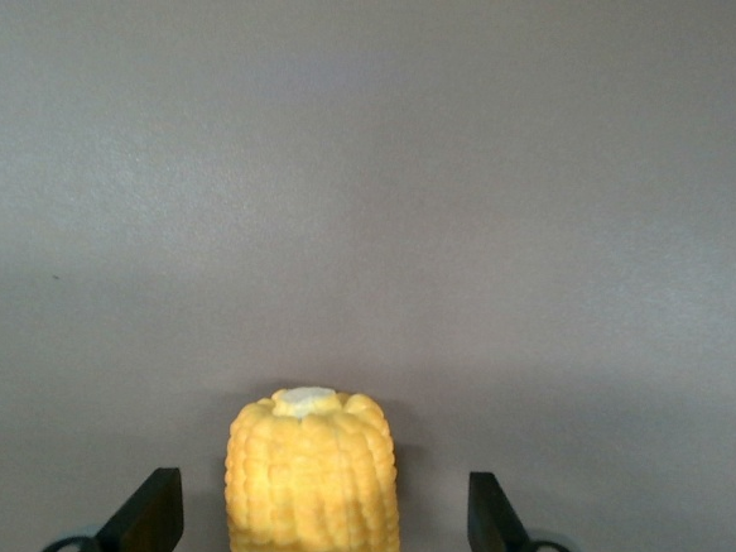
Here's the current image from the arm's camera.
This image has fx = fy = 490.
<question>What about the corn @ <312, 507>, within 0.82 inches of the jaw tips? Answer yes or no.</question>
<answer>no</answer>
